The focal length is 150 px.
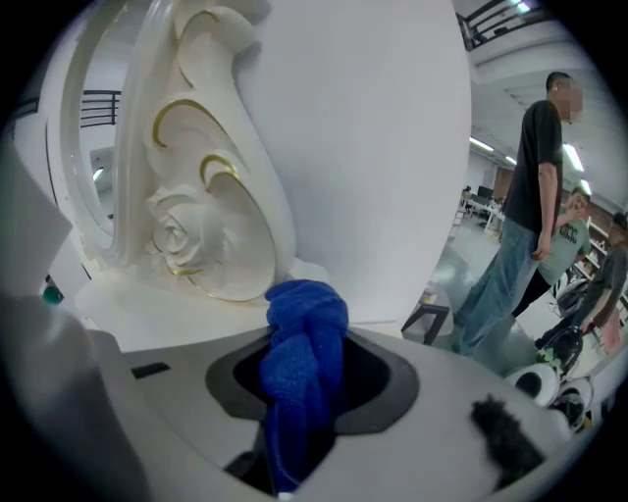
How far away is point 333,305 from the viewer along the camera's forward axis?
8.4 centimetres

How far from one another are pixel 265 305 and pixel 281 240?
0.264ft

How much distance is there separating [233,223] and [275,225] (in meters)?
0.030

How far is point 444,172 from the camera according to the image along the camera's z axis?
10.1 centimetres

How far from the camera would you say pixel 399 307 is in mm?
205

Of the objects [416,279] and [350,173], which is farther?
[416,279]

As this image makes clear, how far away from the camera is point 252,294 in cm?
13.3

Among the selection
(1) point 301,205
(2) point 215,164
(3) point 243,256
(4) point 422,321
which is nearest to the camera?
(2) point 215,164

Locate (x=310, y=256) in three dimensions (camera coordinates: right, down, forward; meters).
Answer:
(-0.007, 0.005, 0.159)

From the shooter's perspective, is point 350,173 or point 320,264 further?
point 320,264

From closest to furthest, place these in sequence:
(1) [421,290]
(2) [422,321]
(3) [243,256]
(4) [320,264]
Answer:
(3) [243,256], (4) [320,264], (1) [421,290], (2) [422,321]

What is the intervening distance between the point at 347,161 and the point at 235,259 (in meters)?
0.122

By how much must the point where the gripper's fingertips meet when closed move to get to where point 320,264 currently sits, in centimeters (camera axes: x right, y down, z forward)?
(1.1, -3.9, 5.8)

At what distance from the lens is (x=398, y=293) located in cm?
18.9

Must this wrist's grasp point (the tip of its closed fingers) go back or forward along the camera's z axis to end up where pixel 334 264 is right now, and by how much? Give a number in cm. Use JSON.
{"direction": "forward", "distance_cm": 5.8}

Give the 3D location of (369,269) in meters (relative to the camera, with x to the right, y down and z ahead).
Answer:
(0.062, 0.020, 0.167)

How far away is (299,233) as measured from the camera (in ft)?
0.480

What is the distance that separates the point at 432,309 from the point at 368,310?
0.354 m

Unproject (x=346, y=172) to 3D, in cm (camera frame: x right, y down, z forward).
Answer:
(2.5, -6.7, 11.3)

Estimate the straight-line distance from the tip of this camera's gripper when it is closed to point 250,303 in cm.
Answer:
7.6

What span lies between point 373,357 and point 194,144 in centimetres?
16.4

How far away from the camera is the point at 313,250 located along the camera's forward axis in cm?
15.6

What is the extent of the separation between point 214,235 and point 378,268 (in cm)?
16.7

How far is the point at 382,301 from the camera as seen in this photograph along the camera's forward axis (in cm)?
19.7

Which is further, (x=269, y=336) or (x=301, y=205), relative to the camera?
(x=301, y=205)

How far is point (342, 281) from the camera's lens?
178 mm

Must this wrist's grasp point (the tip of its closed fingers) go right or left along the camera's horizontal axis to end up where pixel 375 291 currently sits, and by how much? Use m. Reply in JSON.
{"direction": "right", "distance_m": 0.085}
